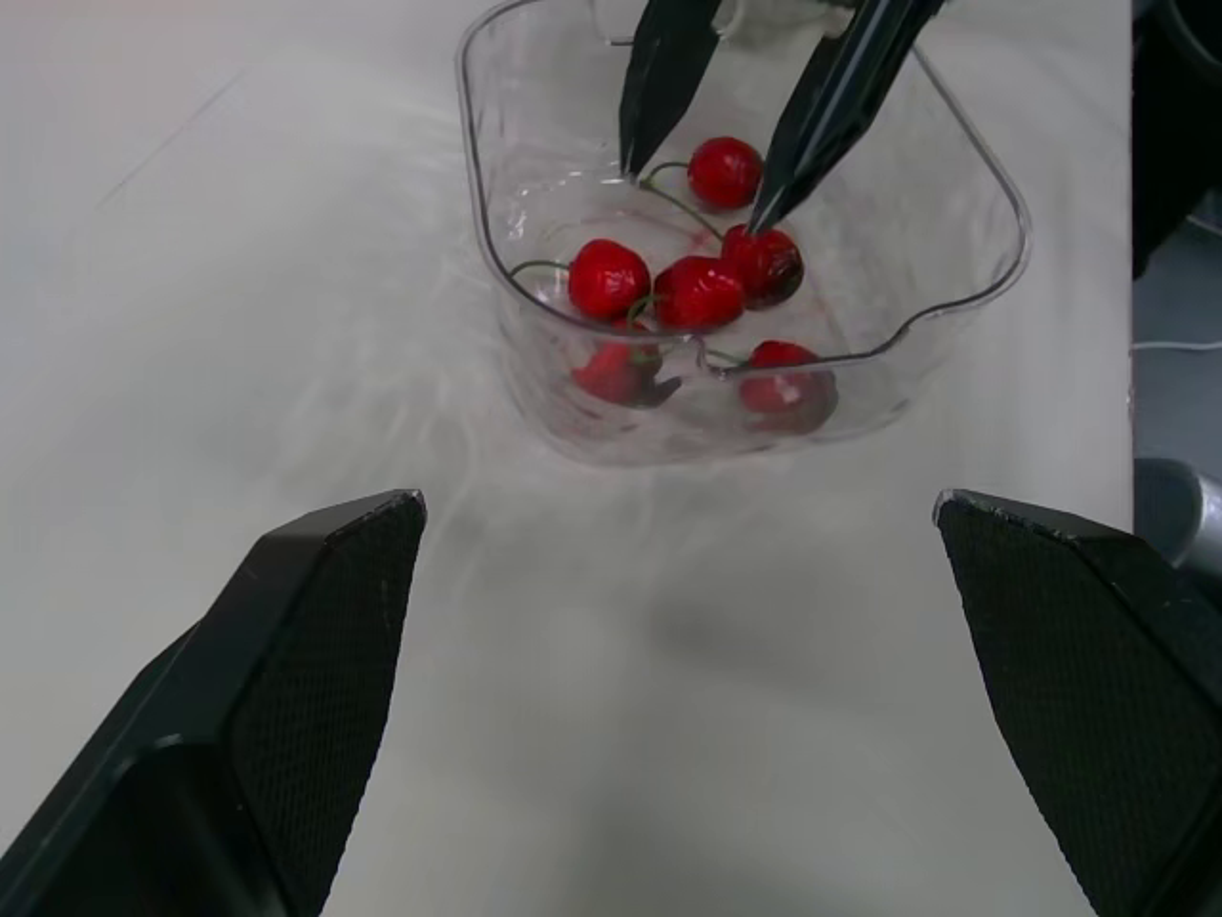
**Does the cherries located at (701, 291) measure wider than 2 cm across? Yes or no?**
Yes.

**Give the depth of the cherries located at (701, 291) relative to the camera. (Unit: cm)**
About 26.7 cm.

